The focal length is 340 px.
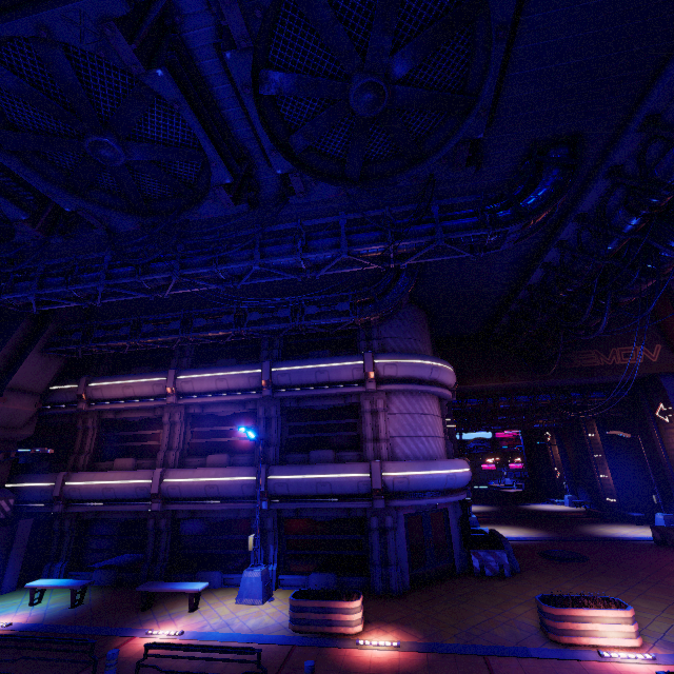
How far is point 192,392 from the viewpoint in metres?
16.6

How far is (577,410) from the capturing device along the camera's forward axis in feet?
82.8

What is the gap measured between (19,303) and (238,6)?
11716 mm

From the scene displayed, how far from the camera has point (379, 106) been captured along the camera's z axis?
22.5 feet

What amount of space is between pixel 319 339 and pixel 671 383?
2177 cm

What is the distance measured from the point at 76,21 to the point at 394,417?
1472 cm

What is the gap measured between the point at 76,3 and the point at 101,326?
13476 mm

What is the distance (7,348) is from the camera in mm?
14984

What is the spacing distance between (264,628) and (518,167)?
52.3 ft

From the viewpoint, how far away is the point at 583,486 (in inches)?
1282

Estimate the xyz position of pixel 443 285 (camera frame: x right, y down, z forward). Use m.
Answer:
(5.26, -2.51, 16.58)

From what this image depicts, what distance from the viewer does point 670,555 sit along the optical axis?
16266 mm

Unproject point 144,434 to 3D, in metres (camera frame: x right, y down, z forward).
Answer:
(-9.87, 5.00, 17.31)

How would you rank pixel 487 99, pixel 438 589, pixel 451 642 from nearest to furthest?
pixel 487 99, pixel 451 642, pixel 438 589

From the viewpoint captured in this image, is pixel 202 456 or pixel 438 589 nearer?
pixel 438 589

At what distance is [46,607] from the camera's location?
498 inches

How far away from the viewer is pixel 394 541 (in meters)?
13.3

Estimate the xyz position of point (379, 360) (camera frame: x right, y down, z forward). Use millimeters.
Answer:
(1916, 1065, 15141)

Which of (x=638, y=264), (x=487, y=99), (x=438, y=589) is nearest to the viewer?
(x=487, y=99)

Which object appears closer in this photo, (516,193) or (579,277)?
(516,193)

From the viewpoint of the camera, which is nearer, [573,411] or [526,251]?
[526,251]

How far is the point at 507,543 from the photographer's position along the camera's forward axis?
52.0ft

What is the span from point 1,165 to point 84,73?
14.7ft
